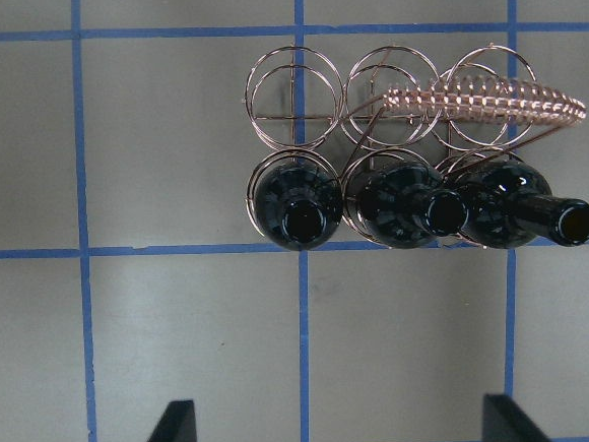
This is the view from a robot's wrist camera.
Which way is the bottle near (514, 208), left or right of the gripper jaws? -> right
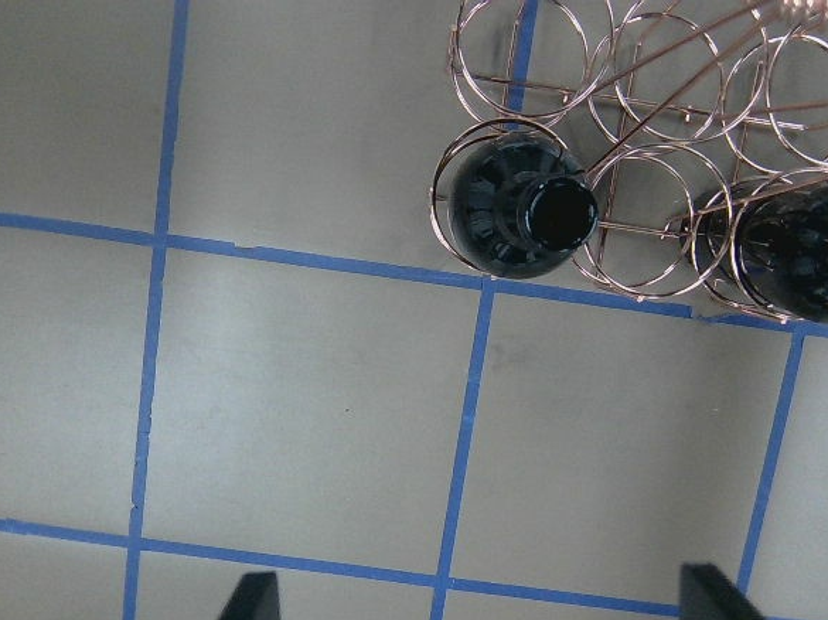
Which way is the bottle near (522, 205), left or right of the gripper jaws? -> right
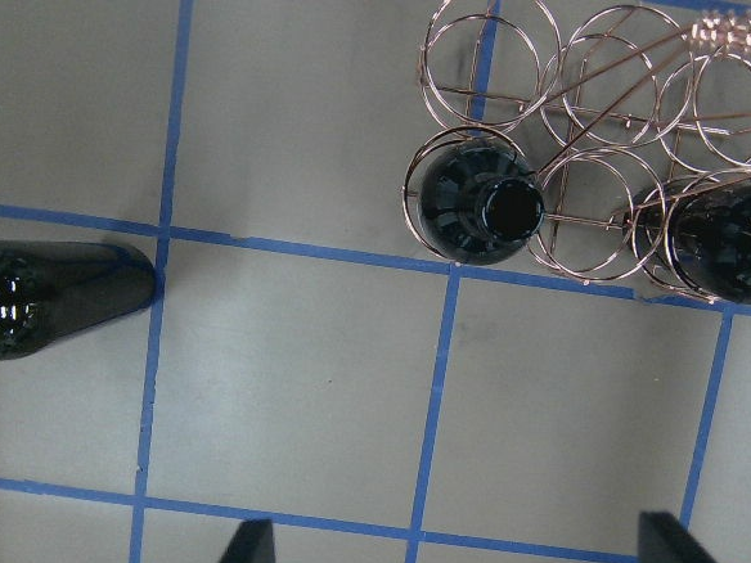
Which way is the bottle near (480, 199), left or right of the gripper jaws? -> right
